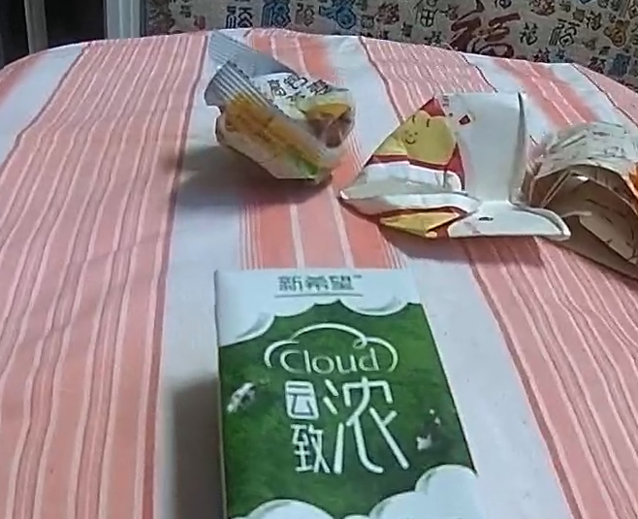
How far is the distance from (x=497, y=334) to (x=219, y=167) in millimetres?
139

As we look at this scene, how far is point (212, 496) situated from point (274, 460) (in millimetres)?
46

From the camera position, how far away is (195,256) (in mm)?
209

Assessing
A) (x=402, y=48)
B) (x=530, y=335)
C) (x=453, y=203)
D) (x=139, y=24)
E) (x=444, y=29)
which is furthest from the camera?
(x=444, y=29)

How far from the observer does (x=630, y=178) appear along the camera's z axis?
8.81 inches

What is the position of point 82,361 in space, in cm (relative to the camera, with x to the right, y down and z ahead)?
(-7.1, 2.7, 16.7)

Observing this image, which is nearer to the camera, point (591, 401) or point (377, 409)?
point (377, 409)

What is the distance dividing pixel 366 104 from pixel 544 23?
0.76 meters

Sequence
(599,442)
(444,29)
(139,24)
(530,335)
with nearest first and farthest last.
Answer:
(599,442) < (530,335) < (139,24) < (444,29)

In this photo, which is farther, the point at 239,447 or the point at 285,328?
the point at 285,328

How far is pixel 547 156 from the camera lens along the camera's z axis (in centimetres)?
25.9

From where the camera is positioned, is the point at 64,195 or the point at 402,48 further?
the point at 402,48

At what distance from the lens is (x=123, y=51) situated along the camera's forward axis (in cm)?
37.5

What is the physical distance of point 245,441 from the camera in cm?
10.3

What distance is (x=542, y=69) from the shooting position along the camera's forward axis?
453 millimetres

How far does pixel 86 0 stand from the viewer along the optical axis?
2.523 feet

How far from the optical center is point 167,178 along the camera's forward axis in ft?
0.82

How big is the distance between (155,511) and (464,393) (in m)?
0.10

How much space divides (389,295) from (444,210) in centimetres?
10.5

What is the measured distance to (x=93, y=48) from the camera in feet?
1.24

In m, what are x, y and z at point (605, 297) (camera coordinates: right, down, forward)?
(0.115, 0.010, 0.221)

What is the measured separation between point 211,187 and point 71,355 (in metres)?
0.10

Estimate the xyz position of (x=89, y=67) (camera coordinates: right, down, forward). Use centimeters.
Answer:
(-14.5, -13.1, 35.2)
